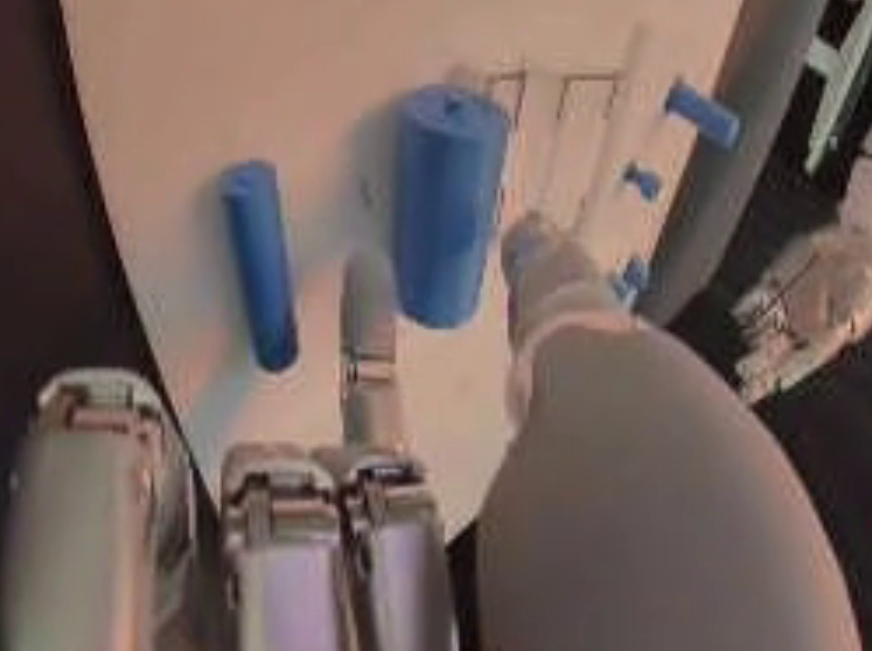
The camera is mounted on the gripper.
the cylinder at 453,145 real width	3.0 centimetres
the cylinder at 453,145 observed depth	12.2 centimetres
